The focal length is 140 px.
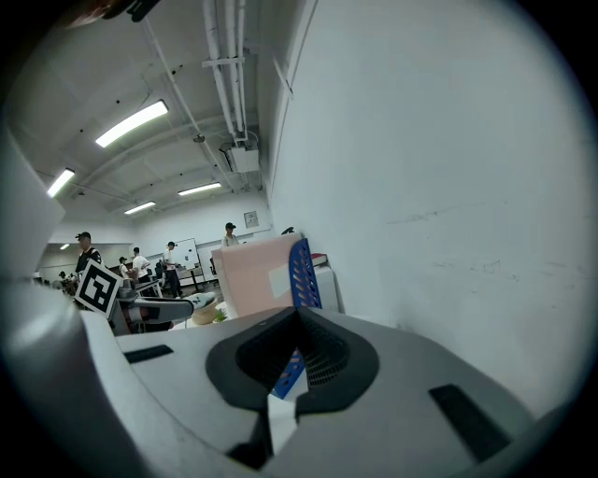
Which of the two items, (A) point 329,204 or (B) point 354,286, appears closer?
(B) point 354,286

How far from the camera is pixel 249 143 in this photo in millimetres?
2473

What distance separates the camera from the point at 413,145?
0.243 meters

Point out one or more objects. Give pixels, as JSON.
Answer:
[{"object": "folder", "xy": [252, 276]}]

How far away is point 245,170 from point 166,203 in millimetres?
3766

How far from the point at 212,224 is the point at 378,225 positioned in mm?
5396

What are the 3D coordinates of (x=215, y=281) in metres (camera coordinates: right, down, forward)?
(-3.003, 1.687, 4.642)

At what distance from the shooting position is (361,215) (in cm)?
51.2

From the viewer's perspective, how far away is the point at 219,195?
472.3cm

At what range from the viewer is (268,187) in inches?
149.87

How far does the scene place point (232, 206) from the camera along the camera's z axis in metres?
4.860

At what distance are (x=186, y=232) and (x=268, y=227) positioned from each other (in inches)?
122.01

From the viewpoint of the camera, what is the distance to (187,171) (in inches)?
130.47

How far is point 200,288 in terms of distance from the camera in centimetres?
403.3

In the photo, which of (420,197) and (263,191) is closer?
(420,197)

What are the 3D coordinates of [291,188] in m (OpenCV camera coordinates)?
(-0.062, -0.516, 1.472)

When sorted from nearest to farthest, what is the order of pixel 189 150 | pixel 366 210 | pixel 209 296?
pixel 366 210, pixel 209 296, pixel 189 150

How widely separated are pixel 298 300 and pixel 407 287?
1.073 ft
